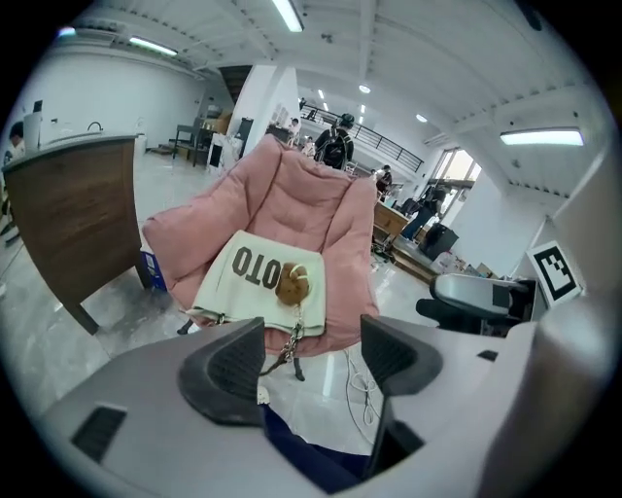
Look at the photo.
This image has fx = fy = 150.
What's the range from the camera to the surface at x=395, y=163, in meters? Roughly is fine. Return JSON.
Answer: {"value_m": 4.31}
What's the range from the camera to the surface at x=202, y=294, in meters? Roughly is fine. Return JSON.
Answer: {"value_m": 0.29}
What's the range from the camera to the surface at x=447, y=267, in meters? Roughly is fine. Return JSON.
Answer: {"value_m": 2.31}
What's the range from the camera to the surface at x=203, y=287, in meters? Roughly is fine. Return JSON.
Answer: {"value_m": 0.30}
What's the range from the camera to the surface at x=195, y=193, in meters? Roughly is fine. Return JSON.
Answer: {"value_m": 1.59}
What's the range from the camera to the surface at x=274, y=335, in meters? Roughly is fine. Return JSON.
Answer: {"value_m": 0.33}
